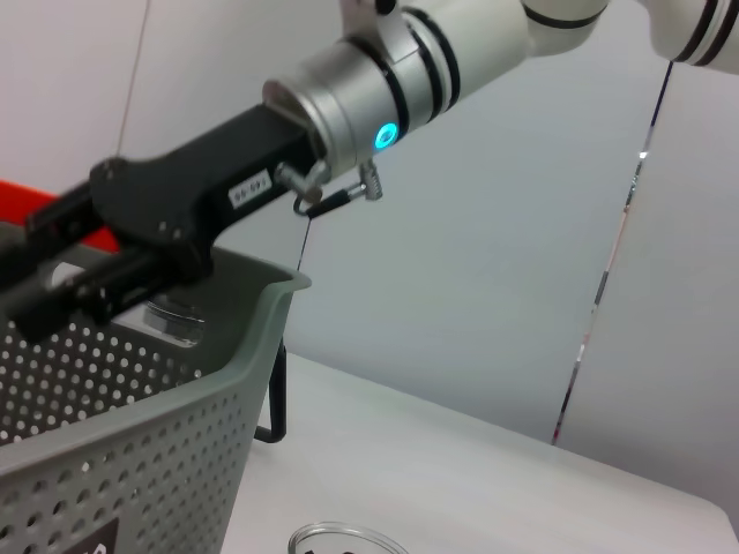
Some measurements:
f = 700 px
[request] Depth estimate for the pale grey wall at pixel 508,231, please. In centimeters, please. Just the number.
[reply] 89.7
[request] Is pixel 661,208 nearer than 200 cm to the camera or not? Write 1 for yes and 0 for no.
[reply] 1
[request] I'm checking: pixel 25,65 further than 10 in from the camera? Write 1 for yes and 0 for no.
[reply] 1
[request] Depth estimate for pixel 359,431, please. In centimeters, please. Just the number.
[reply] 71.8
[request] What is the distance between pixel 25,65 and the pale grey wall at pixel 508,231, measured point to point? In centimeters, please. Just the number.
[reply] 59.0
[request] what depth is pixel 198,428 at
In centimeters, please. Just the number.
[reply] 28.9
